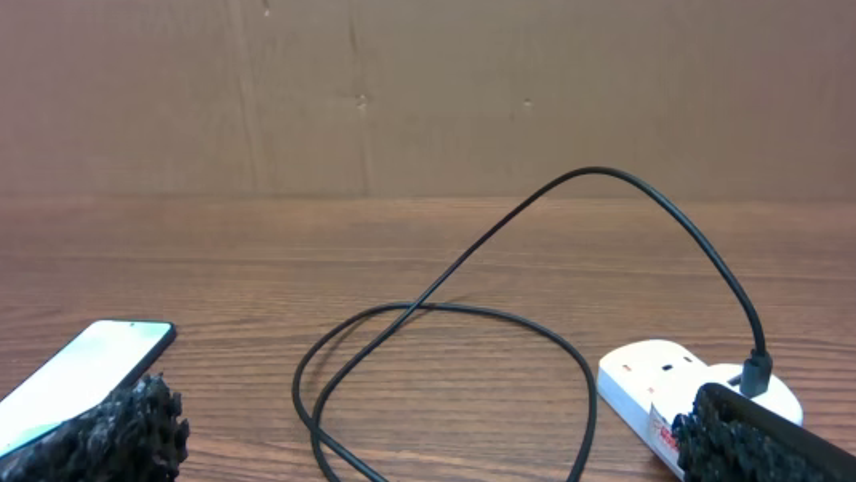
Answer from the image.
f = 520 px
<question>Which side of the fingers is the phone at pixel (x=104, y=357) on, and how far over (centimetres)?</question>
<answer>The sideways correction needed to align the end effector with the phone at pixel (x=104, y=357) is 25.0 cm left.</answer>
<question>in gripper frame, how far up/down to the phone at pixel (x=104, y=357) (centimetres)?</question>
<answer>The up/down offset of the phone at pixel (x=104, y=357) from the tool axis, in the end effector's frame, is 18.2 cm down.</answer>
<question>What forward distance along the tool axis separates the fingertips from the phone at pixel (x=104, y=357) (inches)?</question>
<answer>The remaining forward travel before the fingers are even with the phone at pixel (x=104, y=357) is 9.1 in.</answer>
